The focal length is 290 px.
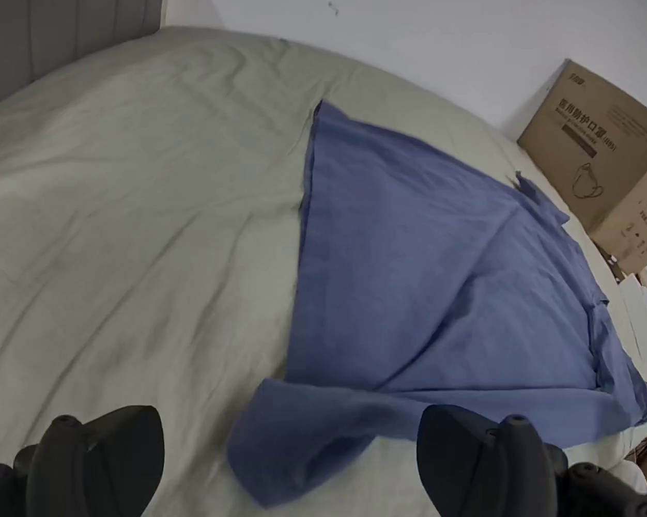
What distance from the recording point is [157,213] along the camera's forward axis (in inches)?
7.66

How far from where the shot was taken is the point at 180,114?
0.296 metres

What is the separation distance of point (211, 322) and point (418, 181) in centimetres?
30.6

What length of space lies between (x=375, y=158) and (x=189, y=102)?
0.251 metres

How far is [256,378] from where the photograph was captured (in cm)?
14.7

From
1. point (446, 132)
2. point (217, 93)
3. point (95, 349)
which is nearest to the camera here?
point (95, 349)

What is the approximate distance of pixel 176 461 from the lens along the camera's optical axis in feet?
0.342

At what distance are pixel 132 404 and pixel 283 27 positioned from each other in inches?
44.95

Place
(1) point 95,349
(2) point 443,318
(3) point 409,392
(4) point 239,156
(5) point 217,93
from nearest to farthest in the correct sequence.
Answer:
(1) point 95,349 → (3) point 409,392 → (2) point 443,318 → (4) point 239,156 → (5) point 217,93

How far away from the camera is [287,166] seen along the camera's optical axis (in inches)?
11.14

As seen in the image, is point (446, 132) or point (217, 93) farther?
point (446, 132)

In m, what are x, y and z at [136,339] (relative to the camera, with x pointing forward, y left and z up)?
(0.134, 0.102, -0.043)

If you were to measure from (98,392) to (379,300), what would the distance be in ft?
0.613

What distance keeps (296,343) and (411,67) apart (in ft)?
3.719

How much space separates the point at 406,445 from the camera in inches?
5.84

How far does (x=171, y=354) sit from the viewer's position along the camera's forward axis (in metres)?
0.137

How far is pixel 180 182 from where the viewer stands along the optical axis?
0.731 ft

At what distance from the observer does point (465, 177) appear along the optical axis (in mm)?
437

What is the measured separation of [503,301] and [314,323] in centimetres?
20.7

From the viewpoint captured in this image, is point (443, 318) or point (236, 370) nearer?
point (236, 370)

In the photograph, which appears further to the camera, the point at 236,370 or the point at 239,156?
the point at 239,156

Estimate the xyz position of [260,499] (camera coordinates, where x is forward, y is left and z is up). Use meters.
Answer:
(0.105, 0.027, -0.114)

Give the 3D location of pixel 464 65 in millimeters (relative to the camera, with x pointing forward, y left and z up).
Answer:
(895, -554, 738)
